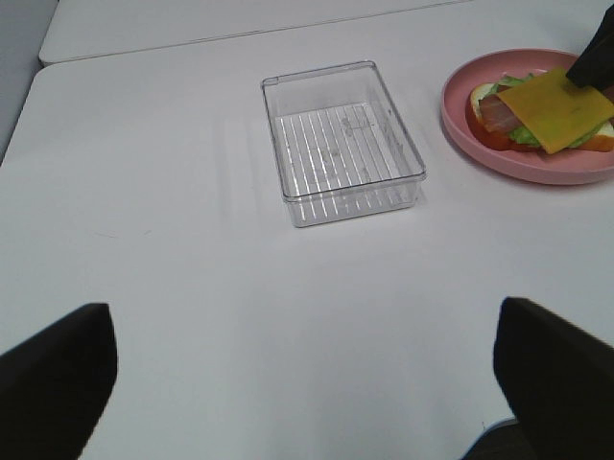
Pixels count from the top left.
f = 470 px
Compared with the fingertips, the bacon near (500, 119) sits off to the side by 207 millimeters to the right.
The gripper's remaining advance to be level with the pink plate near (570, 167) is 353 millimeters.
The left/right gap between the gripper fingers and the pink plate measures 268 millimeters to the right.
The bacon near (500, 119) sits 493 millimeters from the camera.
